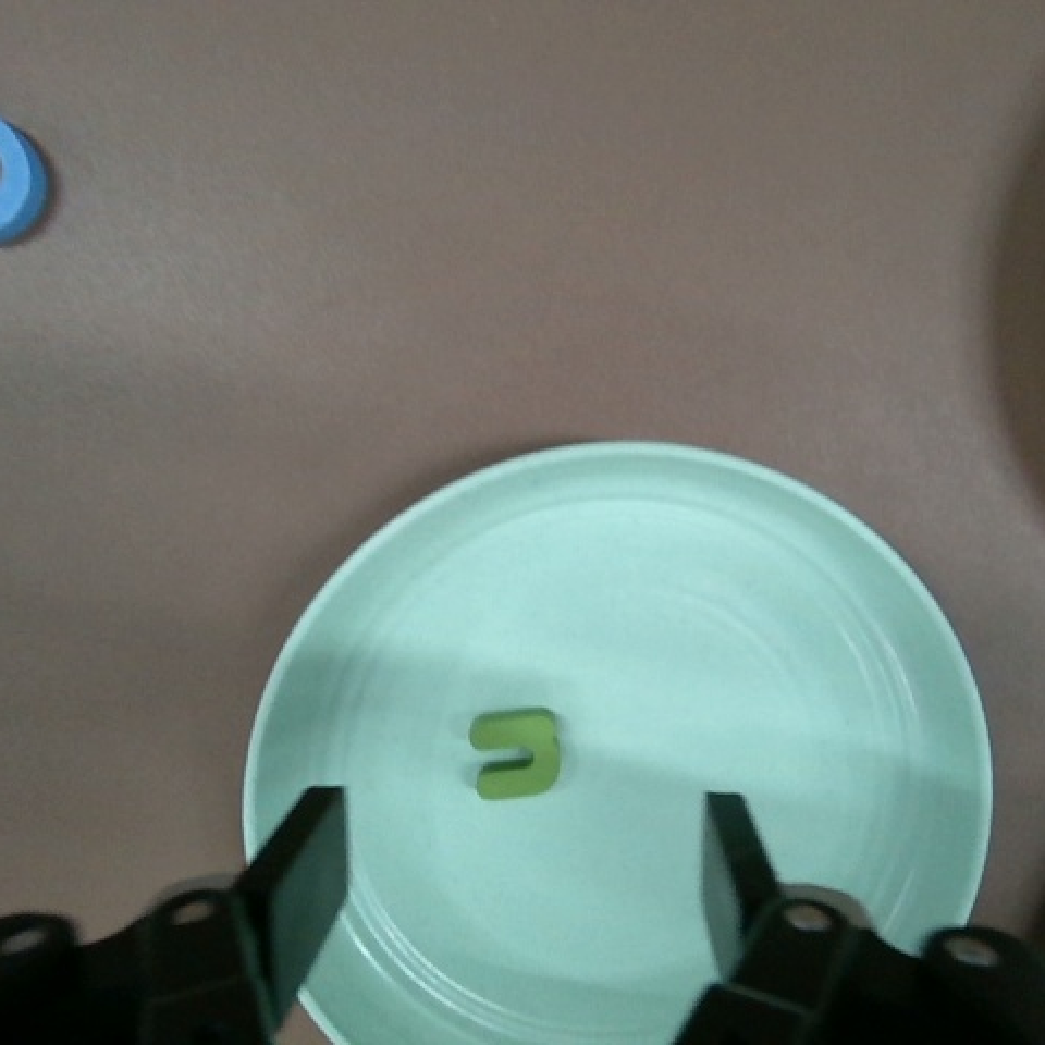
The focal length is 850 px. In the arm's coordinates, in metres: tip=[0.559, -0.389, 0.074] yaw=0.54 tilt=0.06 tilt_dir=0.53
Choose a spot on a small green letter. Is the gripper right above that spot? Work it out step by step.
Small green letter: at (545, 754)
Spot straight below the gripper: (526, 737)
Gap right in the picture ≈ 0.005 m
Gap up in the picture ≈ -0.005 m
Picture right, in the arm's axes = (cos(yaw), sin(yaw)) = (cos(0.54), sin(0.54)) = (0.858, 0.514)
Picture up, in the arm's axes = (-sin(yaw), cos(yaw)) = (-0.514, 0.858)
Move = gap right × picture right + gap up × picture up = 0.005 × (0.858, 0.514) + (-0.005) × (-0.514, 0.858) = (0.007, -0.002) m
New position = tip + move = (0.559, -0.389) + (0.007, -0.002) = (0.566, -0.391) m
Length of the move = √(0.007² + (-0.002)²) = 0.007 m
Lined up (within 0.02 m)? 0.007 < 0.02, so yes
